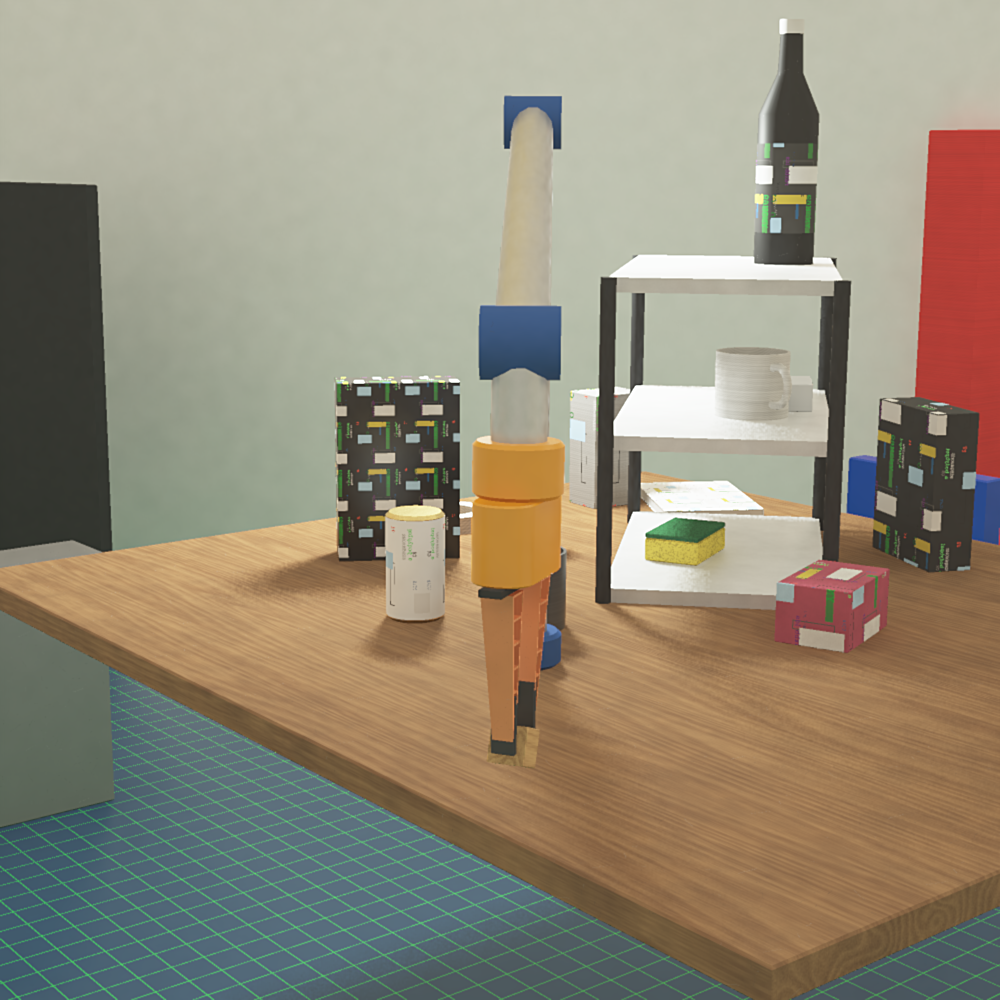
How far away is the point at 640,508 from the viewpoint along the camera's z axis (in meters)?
2.512

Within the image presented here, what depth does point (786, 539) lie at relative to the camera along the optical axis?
7.326ft

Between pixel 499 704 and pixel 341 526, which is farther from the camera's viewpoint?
pixel 341 526

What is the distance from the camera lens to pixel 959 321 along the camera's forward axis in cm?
509.5

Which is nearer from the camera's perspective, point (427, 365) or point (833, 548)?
point (833, 548)

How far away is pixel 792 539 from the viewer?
2233mm

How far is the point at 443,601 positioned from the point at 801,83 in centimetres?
79.4

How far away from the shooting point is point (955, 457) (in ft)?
6.913

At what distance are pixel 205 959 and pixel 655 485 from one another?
3.565 ft

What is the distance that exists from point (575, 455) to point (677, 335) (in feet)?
9.196

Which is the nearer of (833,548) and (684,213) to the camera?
(833,548)

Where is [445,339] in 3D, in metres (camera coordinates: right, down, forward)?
(-0.171, -0.503, 5.306)

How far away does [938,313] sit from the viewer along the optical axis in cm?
515.1

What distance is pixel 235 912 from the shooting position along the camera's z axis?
297.9 cm

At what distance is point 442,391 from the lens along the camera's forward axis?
2.146m

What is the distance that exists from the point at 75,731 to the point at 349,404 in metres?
1.557

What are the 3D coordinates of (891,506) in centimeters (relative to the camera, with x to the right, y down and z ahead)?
(51.1, 0.8, 221.1)
